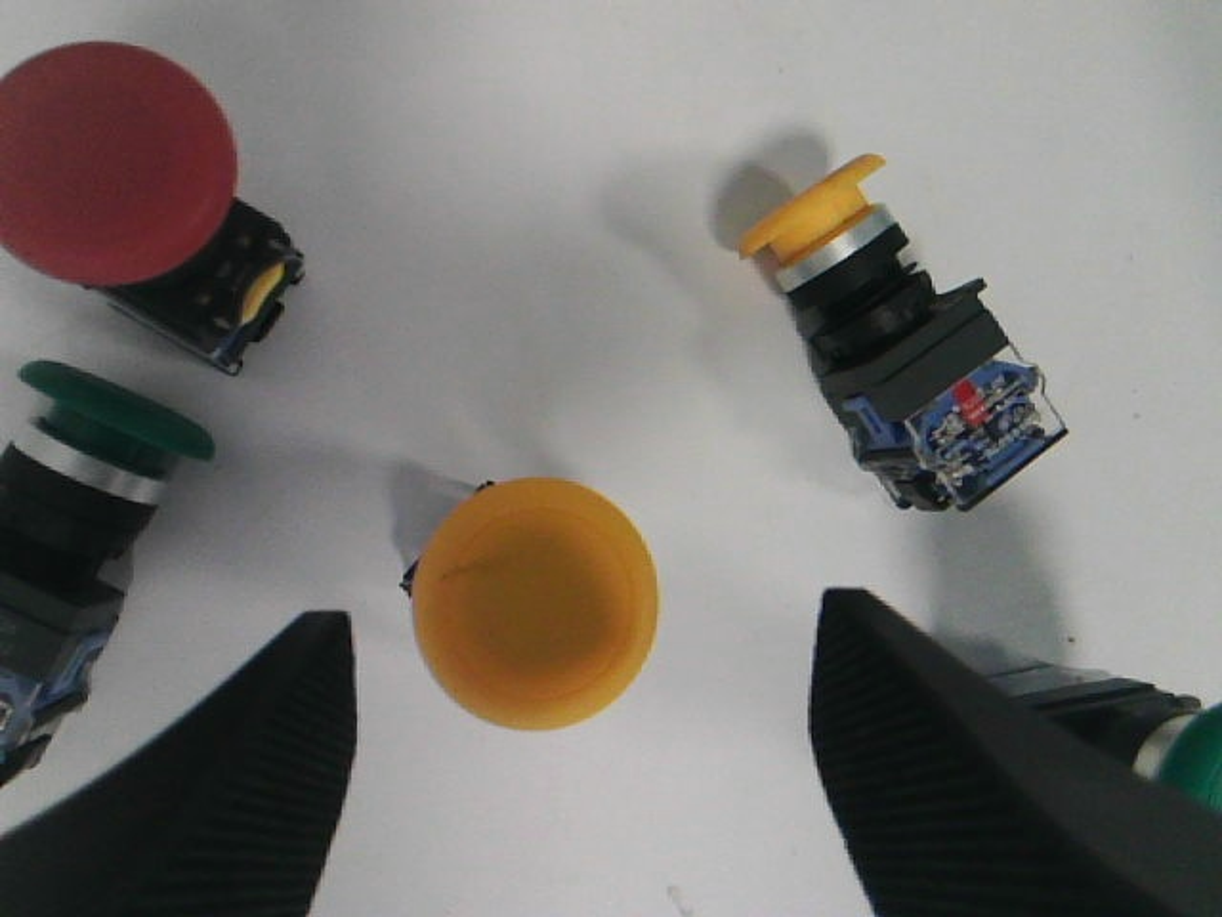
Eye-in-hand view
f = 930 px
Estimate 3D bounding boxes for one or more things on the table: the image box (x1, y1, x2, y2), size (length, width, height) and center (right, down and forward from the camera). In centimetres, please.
green push button: [19, 361, 214, 478], [3.5, 1.4, 3.8], [-9.8, -0.6, 19.4] cm

